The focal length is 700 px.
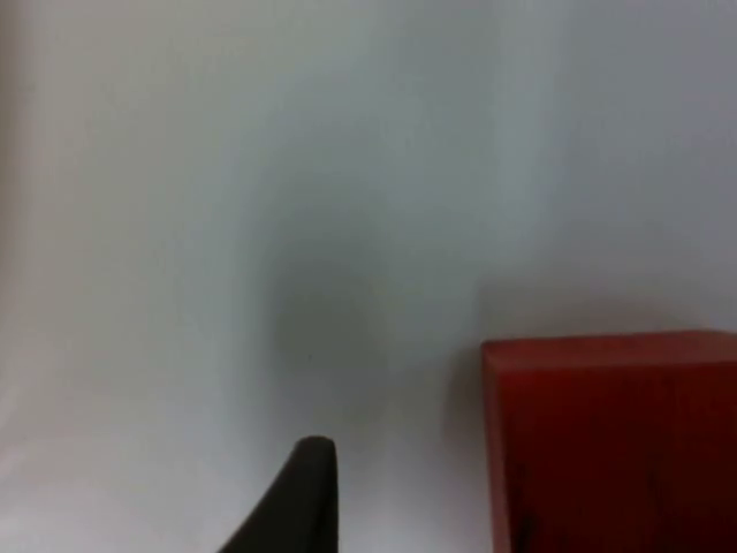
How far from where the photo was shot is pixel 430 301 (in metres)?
0.155

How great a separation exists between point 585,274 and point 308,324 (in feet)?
0.202

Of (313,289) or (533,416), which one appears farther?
(313,289)

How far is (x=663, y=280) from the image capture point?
0.150m

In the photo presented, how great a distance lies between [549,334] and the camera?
5.99 inches

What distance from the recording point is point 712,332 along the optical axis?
0.143 metres

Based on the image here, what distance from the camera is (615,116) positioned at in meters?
0.152

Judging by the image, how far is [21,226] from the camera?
0.166 m

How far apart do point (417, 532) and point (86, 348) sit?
0.086m

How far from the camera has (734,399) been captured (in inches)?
3.91

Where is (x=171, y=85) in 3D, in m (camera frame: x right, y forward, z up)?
(-0.045, 0.163, 0.049)

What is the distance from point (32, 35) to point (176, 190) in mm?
51

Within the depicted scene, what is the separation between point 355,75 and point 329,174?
0.075 ft

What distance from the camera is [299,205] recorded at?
159 millimetres

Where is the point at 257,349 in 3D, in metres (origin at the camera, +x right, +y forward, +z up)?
(-0.025, 0.159, -0.012)

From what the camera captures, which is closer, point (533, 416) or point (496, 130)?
point (533, 416)

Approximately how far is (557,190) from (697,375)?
63 millimetres

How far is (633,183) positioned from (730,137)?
2.2 cm

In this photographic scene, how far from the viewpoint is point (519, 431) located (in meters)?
0.103

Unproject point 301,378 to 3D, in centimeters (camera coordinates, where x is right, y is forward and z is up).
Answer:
(-1.5, 15.8, -1.8)

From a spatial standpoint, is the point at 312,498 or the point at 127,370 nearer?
the point at 312,498
